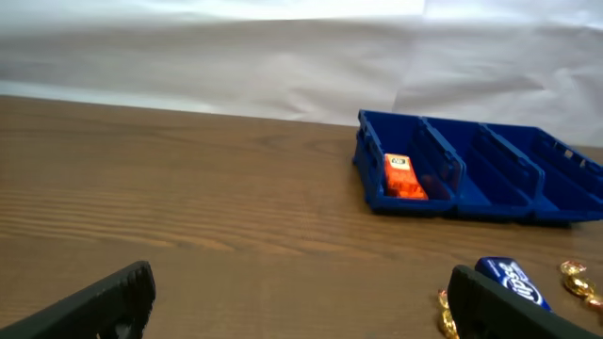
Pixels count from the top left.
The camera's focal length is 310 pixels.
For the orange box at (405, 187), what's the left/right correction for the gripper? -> right by 12.4 cm
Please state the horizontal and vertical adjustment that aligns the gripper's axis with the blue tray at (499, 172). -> right by 26.6 cm; down by 11.9 cm
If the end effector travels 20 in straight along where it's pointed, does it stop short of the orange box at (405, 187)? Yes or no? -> no
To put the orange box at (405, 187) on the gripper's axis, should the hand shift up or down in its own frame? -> down
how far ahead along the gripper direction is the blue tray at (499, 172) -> about 32.5 cm
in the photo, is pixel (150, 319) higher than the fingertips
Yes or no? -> no
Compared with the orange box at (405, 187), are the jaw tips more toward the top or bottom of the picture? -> bottom
